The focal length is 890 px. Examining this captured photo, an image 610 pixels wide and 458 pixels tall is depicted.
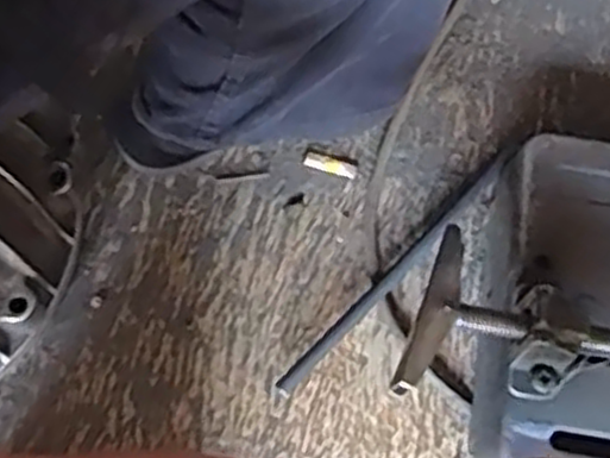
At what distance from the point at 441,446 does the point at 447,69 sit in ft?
1.011

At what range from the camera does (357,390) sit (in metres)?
0.644

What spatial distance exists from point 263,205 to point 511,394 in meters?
0.239

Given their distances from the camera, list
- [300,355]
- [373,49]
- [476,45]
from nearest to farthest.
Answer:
[373,49]
[300,355]
[476,45]

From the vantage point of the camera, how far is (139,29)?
43.7 centimetres

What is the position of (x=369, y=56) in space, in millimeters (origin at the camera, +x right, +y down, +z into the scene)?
(44, -117, 594)

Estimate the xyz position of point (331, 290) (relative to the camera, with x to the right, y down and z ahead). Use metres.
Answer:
(0.020, 0.046, 0.670)

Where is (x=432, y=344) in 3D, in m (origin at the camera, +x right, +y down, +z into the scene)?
(0.078, 0.069, 0.541)

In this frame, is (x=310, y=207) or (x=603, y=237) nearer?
(x=603, y=237)

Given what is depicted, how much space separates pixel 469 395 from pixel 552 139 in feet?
0.638

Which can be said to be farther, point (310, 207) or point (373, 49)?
point (310, 207)

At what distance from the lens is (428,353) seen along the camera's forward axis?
0.542 m

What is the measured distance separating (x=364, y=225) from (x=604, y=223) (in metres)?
0.178

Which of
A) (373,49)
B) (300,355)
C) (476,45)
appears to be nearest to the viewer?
(373,49)

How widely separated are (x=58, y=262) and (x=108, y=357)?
0.077 meters

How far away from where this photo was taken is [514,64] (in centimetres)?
74.3

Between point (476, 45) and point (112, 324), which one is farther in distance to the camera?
point (476, 45)

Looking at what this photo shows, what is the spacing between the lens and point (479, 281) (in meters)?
0.669

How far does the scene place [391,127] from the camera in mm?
713

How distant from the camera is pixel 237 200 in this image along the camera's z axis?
69.3cm

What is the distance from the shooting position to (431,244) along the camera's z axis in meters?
0.676

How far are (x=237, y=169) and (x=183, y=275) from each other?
0.309 feet

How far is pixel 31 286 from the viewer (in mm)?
626
